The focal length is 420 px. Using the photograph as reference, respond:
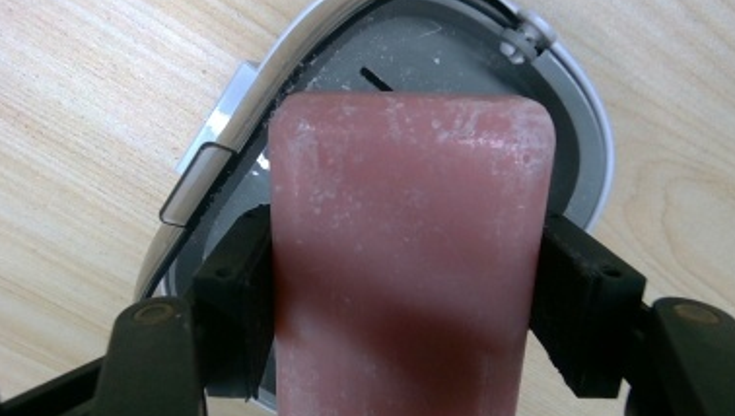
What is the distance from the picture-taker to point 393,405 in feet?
0.270

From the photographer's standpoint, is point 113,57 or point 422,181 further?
point 113,57

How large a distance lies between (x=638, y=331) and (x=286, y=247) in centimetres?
6.2

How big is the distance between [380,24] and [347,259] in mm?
77

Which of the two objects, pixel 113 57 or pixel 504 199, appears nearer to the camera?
pixel 504 199

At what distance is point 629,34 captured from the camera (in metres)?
0.132

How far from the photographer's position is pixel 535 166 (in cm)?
7.1

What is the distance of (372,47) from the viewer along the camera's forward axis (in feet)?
0.372

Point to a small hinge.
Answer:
[524, 35]

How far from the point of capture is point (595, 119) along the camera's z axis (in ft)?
0.427

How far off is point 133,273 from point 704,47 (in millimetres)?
216

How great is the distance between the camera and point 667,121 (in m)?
0.142

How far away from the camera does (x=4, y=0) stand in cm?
13.1

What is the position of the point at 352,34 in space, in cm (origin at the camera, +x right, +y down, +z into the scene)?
(-0.4, -4.9, 11.8)

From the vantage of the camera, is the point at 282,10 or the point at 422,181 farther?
the point at 282,10

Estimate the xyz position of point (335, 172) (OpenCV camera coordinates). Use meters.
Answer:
(-0.006, -0.006, 0.074)

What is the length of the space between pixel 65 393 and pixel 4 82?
131 millimetres

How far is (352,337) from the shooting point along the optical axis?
0.263ft
